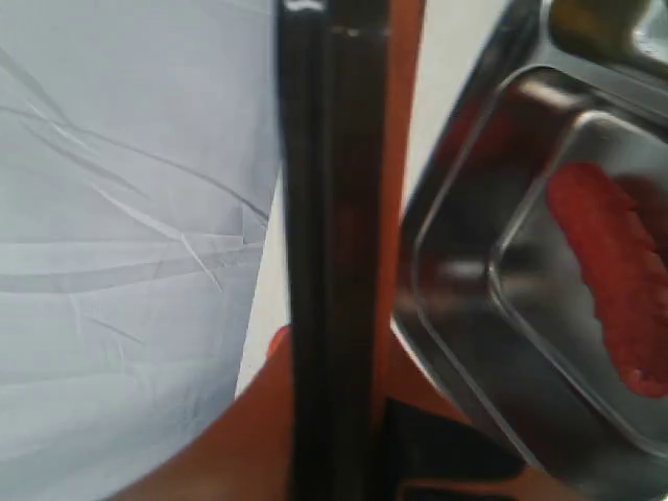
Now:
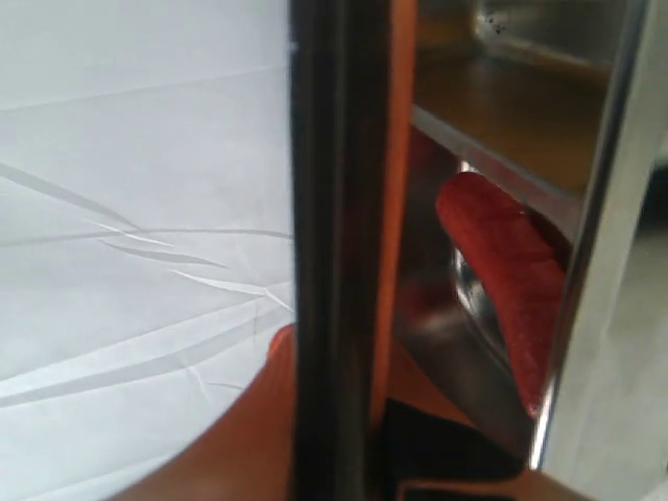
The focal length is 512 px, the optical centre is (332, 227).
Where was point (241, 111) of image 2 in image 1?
[223, 43]
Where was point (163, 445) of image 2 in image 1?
[8, 374]
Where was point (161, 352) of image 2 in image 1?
[43, 269]
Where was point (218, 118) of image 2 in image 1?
[197, 41]
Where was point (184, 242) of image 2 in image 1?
[113, 157]
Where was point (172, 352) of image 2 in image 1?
[56, 272]
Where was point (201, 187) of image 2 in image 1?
[154, 105]
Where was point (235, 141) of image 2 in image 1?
[206, 71]
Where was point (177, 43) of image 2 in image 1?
out of view
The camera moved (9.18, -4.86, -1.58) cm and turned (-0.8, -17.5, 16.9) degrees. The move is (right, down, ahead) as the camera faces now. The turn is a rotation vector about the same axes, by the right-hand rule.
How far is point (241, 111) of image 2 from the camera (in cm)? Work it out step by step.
Same point in image 1: (223, 43)
Lens distortion: small
Without the rotation = (223, 43) rotated by (0.8, 17.5, -16.9) degrees = (330, 57)
Shift in x = 330 − 241 = 89 px
Pixels from centre = 330 − 332 = -2 px
Depth = (focal length × move right − pixels from centre × move ahead) ÷ shift = (512 × 9.18 − (-2) × (-1.58)) ÷ 89 = (4700.16 − 3.16) ÷ 89 = 4697 ÷ 89 = 52.8 cm
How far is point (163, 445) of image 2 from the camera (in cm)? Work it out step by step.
Same point in image 1: (8, 374)
Lens distortion: small
Without the rotation = (8, 374) rotated by (0.8, 17.5, -16.9) degrees = (242, 406)
Shift in x = 242 − 163 = 79 px
Pixels from centre = 242 − 332 = -90 px
Depth = (focal length × move right − pixels from centre × move ahead) ÷ shift = (512 × 9.18 − (-90) × (-1.58)) ÷ 79 = (4700.16 − 142.2) ÷ 79 = 4557.96 ÷ 79 = 57.7 cm
